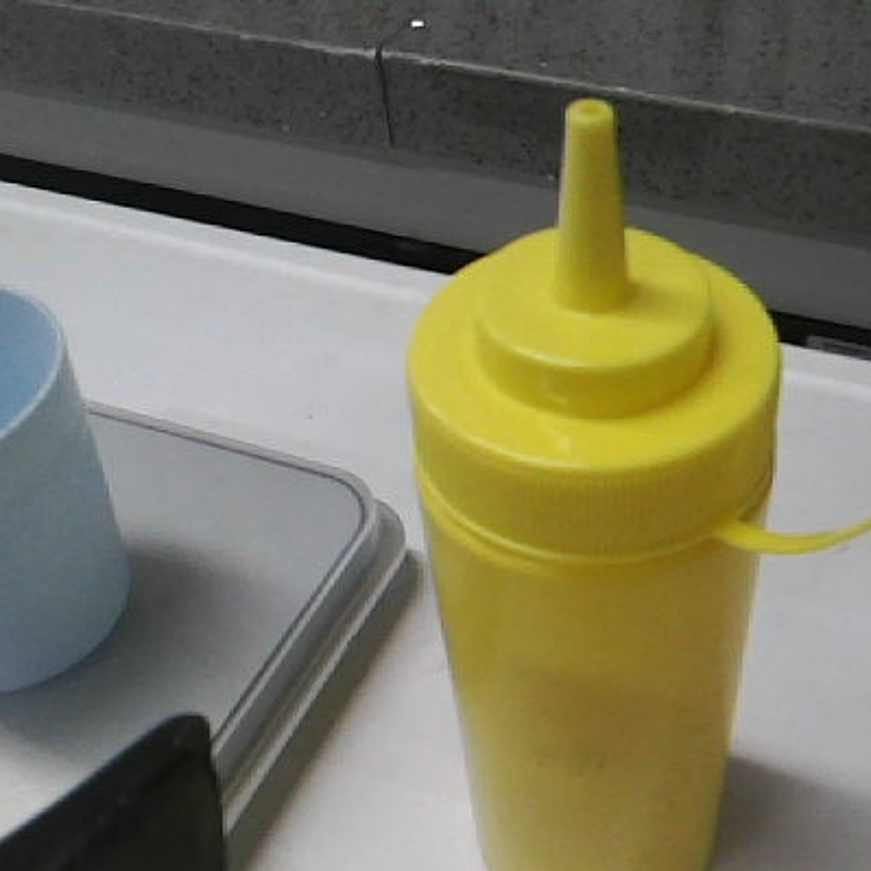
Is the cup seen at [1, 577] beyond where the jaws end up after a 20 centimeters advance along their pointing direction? Nope
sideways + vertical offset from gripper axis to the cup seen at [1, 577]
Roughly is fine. 13 centimeters left; 3 centimeters down
